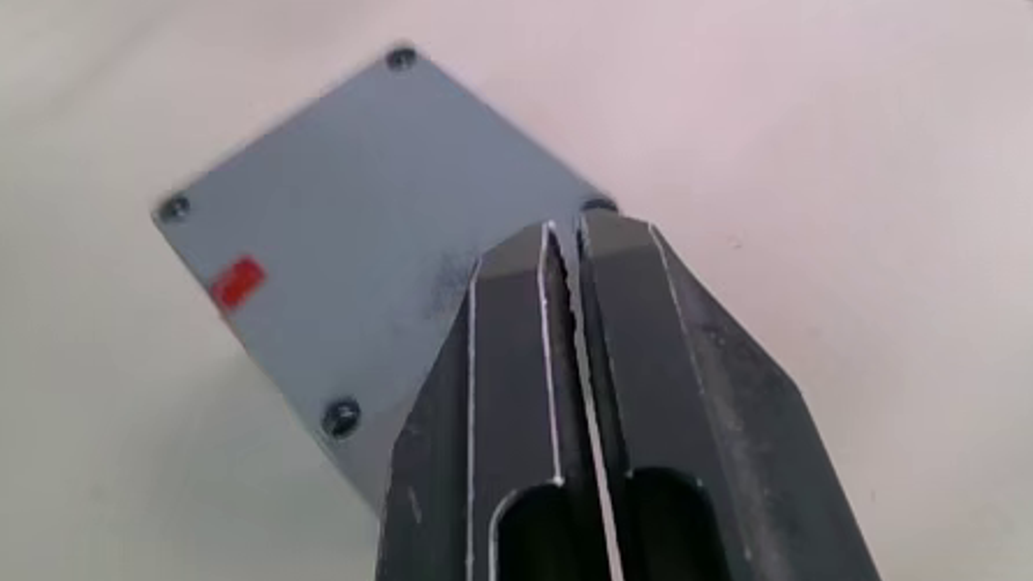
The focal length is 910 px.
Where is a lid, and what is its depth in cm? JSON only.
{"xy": [371, 251], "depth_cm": 16.0}
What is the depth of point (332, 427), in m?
0.143
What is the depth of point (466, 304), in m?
0.084
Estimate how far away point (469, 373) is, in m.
0.073
